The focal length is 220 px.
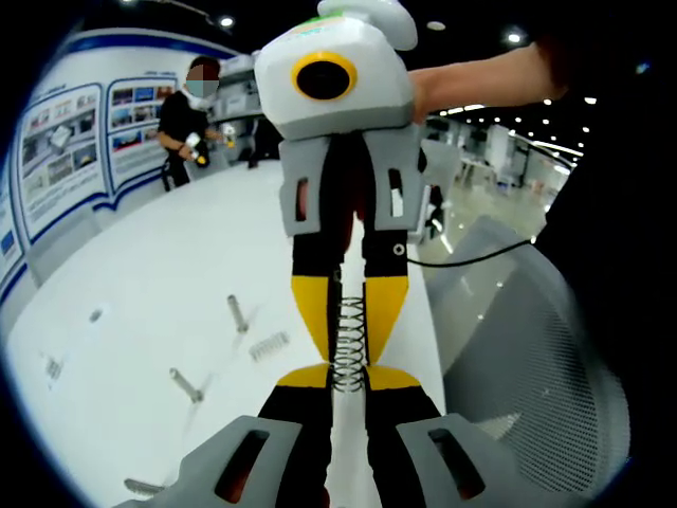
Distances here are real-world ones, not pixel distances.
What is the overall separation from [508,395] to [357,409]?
0.17 metres

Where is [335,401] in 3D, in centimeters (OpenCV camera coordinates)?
(-0.7, 15.0, 20.2)

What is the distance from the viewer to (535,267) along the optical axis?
0.654ft

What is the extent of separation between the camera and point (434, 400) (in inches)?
7.84

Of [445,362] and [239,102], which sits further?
[239,102]

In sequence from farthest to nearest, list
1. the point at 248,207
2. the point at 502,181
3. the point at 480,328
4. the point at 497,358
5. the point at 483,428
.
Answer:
the point at 502,181 > the point at 248,207 > the point at 480,328 > the point at 497,358 > the point at 483,428

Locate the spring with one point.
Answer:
(349, 339)

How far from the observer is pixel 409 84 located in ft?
0.27

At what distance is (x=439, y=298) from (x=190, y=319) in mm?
397

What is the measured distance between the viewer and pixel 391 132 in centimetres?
10.7

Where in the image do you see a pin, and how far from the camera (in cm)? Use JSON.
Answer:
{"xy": [238, 311], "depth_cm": 25.5}

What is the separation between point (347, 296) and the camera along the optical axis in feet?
1.14

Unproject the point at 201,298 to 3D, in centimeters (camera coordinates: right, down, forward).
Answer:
(-23.1, 6.6, 31.3)

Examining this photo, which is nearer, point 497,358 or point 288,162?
point 288,162

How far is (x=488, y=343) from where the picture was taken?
9.08 inches

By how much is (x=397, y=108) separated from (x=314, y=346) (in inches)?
10.21

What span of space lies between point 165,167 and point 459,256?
1.63 meters

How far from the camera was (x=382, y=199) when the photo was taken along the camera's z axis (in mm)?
107

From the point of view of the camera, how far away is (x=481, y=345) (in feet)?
0.78
